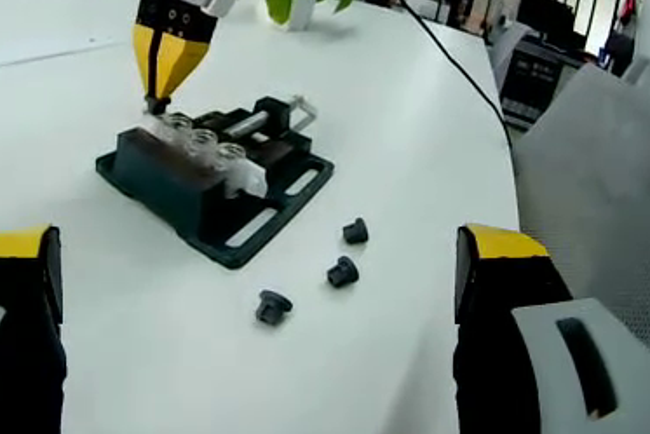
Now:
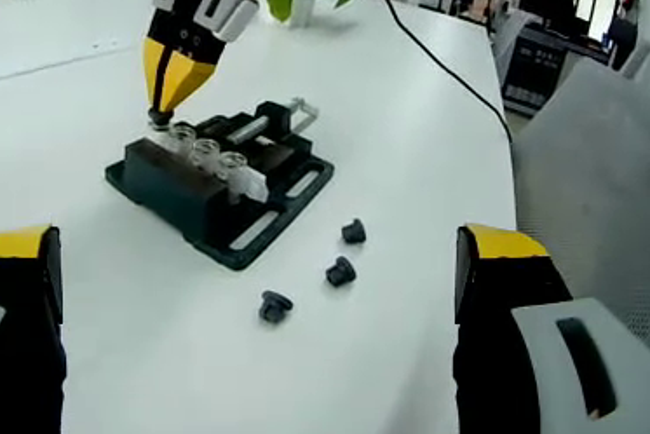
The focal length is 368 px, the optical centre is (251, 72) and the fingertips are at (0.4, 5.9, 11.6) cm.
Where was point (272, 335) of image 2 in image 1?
[271, 335]
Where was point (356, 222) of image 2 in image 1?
[358, 221]
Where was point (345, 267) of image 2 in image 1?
[348, 267]
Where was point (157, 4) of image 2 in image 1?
out of view
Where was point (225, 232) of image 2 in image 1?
[221, 228]
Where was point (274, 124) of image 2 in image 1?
[273, 120]
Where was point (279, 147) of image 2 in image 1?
[278, 143]
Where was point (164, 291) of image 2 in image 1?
[159, 288]
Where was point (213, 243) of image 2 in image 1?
[208, 239]
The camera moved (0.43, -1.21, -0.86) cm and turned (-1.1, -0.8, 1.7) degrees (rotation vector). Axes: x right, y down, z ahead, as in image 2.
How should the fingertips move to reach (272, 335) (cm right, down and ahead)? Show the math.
In image 1: (271, 335)
Lens distortion: too large to triangulate
Depth by eye ~ 16.3 cm
Right of the camera ~ 1.2 cm
Down from the camera ~ 14.3 cm
Offset = (right, down, depth) - fingertips = (1.2, 14.3, 16.3) - (0.4, 5.9, 11.6) = (0.8, 8.4, 4.7) cm
Between the fingers? no
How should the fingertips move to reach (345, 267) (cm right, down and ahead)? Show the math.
In image 1: (348, 267)
Lens distortion: large, but it has little effect on this depth
Corrected for the turn = (348, 267) rotated by (1.1, 0.8, -1.7) degrees = (358, 256)
Shift in x = 358 - 345 = 13 px
Pixels from centre = 358 - 251 = 107 px
Depth = (focal length * move right - pixels from centre * move ahead) / shift = (368 * 0.43 - 107 * (-0.86)) / 13 = (158.24 - (-92.02)) / 13 = 250.26 / 13 = 19.3 cm
Right of the camera ~ 5.6 cm
Down from the camera ~ 11.7 cm
Offset = (right, down, depth) - fingertips = (5.6, 11.7, 19.3) - (0.4, 5.9, 11.6) = (5.2, 5.8, 7.7) cm
Between the fingers? no
